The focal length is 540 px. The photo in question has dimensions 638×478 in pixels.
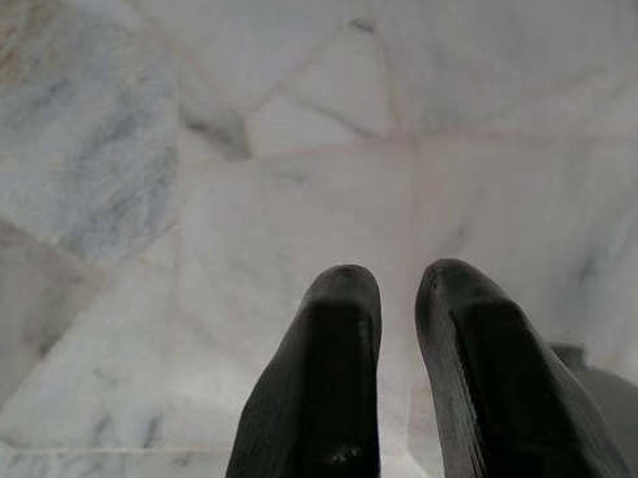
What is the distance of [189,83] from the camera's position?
755 mm

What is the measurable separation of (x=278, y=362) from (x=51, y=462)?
0.822 meters

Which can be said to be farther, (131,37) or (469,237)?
(131,37)

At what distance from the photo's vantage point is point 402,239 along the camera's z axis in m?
0.681

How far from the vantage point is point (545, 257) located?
0.645 m

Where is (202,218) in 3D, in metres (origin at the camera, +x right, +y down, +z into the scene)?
(-0.158, -0.029, 0.735)

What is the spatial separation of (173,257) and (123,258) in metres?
0.073

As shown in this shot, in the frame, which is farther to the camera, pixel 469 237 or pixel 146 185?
pixel 146 185

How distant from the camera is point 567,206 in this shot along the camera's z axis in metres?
0.645

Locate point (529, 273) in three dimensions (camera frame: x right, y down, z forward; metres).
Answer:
(0.266, 0.043, 0.647)

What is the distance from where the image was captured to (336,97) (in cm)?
71.3

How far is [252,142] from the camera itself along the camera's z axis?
28.71 inches

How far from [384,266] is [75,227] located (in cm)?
43.9

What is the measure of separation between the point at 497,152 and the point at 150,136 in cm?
47.6

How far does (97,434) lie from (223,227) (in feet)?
1.095

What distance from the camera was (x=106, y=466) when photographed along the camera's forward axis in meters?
0.736

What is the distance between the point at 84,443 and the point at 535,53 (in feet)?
2.638

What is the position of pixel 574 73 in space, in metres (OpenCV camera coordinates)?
(0.330, -0.214, 0.658)

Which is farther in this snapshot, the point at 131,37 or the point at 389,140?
the point at 131,37

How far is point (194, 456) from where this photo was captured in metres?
0.716

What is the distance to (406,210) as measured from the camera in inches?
26.91
